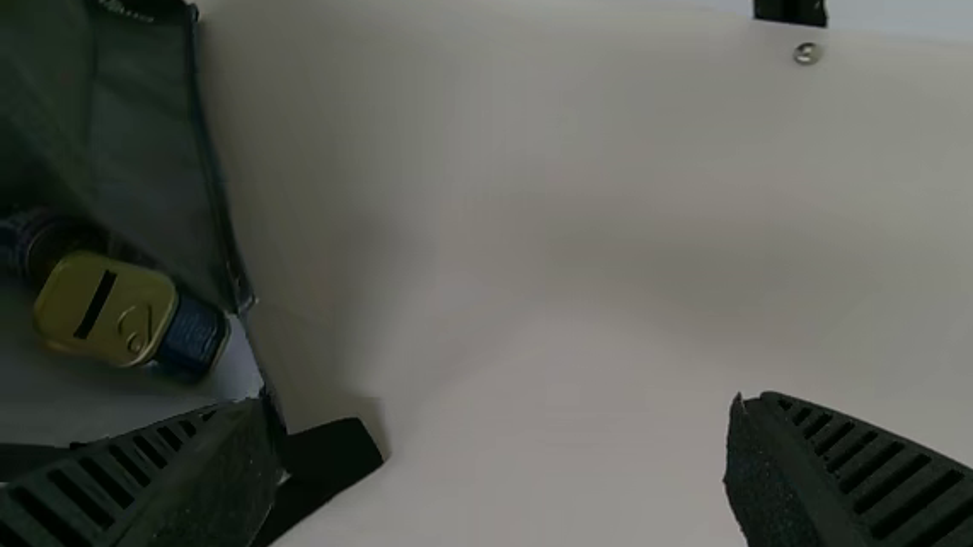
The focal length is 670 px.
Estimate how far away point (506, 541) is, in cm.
31.1
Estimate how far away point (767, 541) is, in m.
0.10
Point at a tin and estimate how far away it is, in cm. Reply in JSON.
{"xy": [106, 310], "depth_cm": 37.7}
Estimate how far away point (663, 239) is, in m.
0.34
